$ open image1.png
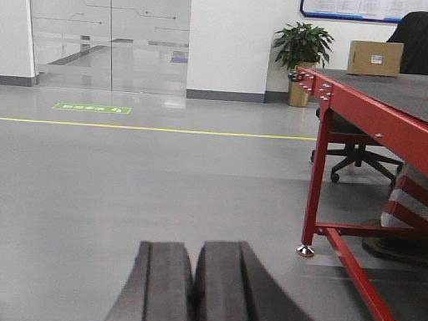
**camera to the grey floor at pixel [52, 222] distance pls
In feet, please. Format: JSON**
{"value_ft": 6.3}

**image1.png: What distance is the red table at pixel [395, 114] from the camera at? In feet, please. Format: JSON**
{"value_ft": 3.8}

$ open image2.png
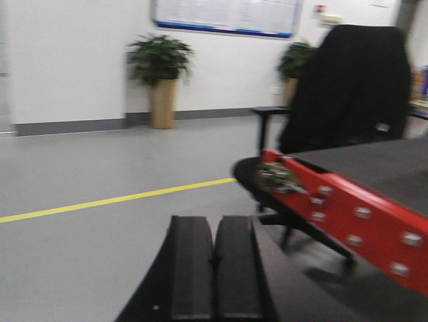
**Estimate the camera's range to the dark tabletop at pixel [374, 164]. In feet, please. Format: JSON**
{"value_ft": 2.7}

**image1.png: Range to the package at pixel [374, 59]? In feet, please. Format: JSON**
{"value_ft": 6.3}

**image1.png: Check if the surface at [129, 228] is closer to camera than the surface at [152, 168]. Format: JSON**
{"value": true}

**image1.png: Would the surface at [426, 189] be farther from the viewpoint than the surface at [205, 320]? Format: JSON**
{"value": true}

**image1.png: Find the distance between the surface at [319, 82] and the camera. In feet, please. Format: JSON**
{"value_ft": 6.0}

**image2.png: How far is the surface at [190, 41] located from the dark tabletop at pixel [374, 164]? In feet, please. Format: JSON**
{"value_ft": 9.4}

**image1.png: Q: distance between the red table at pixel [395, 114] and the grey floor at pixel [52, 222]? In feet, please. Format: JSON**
{"value_ft": 5.0}

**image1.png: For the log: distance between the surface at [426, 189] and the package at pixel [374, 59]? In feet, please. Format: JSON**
{"value_ft": 2.1}

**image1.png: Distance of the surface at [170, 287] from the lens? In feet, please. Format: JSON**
{"value_ft": 0.3}

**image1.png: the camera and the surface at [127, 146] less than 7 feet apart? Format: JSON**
{"value": false}

